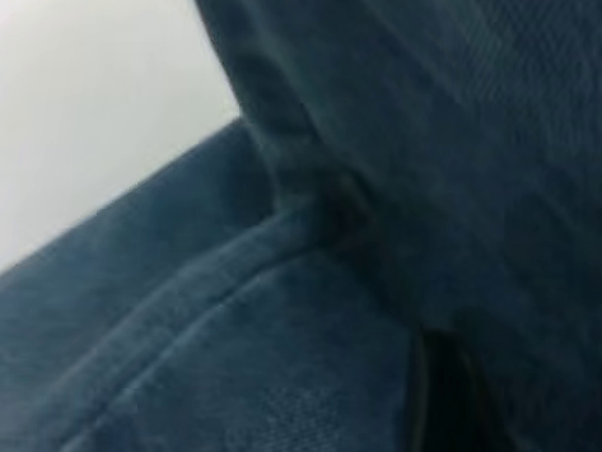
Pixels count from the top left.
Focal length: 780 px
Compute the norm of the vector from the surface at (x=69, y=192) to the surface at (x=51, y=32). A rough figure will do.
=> approx. 8 cm
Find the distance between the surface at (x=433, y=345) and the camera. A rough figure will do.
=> approx. 12 cm
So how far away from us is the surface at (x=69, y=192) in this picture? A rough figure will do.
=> approx. 24 cm
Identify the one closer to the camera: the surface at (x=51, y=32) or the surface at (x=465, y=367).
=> the surface at (x=465, y=367)
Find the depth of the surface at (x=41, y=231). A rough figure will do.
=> approx. 23 cm
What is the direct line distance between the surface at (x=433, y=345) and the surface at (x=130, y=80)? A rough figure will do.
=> approx. 18 cm
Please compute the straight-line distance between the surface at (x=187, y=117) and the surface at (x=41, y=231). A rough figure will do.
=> approx. 6 cm
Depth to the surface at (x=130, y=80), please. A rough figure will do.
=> approx. 27 cm
